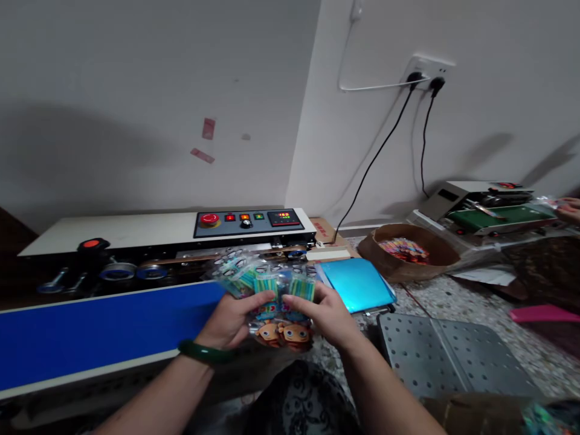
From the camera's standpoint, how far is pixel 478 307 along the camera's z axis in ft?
2.998

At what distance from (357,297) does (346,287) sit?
1.27 inches

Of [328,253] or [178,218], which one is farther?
[328,253]

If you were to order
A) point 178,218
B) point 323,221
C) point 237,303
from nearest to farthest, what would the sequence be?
point 237,303, point 178,218, point 323,221

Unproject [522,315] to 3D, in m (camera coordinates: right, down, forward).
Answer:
(1.051, 0.589, 0.837)

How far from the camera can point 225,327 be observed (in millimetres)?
242

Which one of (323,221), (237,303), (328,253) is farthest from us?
(323,221)

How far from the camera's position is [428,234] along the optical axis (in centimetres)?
104.6

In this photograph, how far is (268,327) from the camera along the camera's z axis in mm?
271

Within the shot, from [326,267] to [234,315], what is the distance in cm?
28.4

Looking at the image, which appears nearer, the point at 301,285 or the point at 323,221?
the point at 301,285

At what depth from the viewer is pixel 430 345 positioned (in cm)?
63.0

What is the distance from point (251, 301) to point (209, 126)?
0.424 metres

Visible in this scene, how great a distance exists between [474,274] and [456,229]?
36.6cm

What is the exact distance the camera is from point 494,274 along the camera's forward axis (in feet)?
3.238

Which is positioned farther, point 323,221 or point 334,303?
point 323,221

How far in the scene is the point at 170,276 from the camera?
41.4cm

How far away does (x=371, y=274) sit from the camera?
484 millimetres

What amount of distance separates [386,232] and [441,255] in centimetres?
29.5

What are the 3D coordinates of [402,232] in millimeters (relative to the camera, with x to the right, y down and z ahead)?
(666, 119, 1107)

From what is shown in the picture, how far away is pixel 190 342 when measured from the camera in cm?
23.9

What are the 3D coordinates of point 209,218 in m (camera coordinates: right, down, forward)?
(-0.183, 0.002, 0.439)

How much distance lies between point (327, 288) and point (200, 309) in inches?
9.76
